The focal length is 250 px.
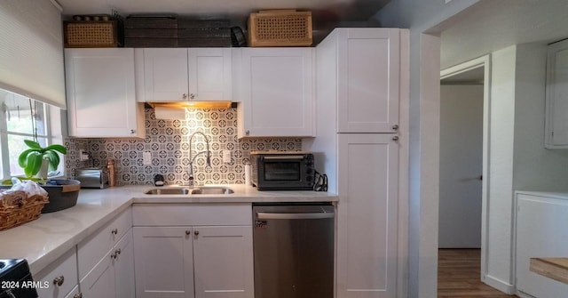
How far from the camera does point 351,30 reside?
1.79 m

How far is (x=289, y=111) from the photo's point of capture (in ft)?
6.93

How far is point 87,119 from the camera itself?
82.4 inches

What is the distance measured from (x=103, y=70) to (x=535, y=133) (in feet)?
12.3

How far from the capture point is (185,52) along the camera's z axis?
2.08 m

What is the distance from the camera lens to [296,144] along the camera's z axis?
2482 millimetres

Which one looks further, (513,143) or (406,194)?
(513,143)

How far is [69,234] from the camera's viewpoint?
109cm

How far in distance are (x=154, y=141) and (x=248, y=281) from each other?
154 centimetres

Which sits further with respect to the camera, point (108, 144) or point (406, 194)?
point (108, 144)

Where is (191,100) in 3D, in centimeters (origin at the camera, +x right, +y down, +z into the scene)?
(-78, -41, 211)

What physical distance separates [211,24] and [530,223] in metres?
3.16

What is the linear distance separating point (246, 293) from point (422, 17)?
92.1 inches

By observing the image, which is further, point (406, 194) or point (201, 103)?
point (201, 103)

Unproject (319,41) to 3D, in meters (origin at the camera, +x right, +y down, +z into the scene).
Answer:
(0.35, -1.08, 2.50)

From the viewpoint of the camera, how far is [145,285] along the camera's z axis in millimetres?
1872

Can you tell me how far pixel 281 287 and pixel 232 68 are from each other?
1766mm

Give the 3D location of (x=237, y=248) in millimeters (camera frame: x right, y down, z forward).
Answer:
(-349, 744, 1869)

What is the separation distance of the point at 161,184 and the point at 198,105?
818 millimetres

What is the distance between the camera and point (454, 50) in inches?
89.7

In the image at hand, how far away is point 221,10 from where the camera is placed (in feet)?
6.79
